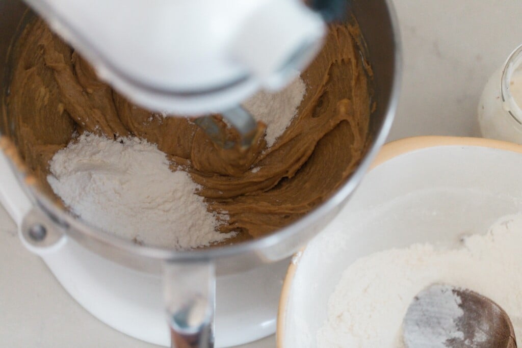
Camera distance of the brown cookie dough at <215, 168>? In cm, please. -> 43.5 cm
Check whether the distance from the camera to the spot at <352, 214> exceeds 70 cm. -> nope
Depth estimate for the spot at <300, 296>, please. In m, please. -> 0.416 m
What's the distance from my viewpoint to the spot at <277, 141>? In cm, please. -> 44.2 cm
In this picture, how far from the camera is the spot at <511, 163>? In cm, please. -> 43.5 cm
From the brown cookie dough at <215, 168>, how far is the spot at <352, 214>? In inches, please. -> 3.2 in
